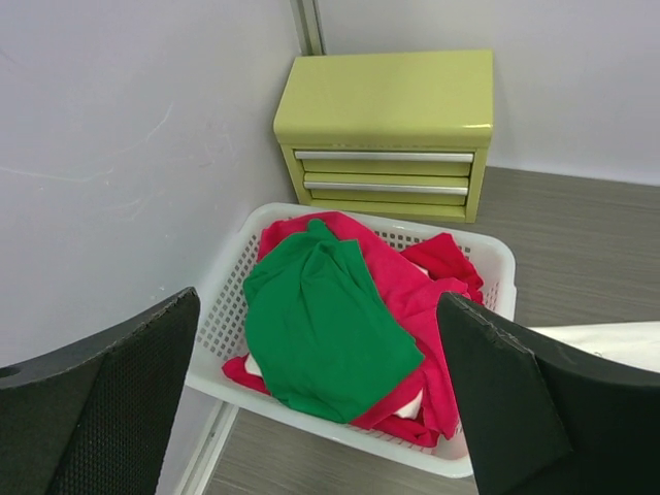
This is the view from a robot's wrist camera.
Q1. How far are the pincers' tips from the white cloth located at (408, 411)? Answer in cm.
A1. About 32.9 centimetres from the white cloth located at (408, 411).

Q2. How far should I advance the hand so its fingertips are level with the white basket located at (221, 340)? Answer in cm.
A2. That'd be 15.8 centimetres.

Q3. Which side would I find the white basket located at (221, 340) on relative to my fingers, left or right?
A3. Should be left.

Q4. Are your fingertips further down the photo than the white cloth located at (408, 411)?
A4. No.

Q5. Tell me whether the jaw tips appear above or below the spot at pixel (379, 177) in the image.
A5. The jaw tips appear below the spot at pixel (379, 177) in the image.

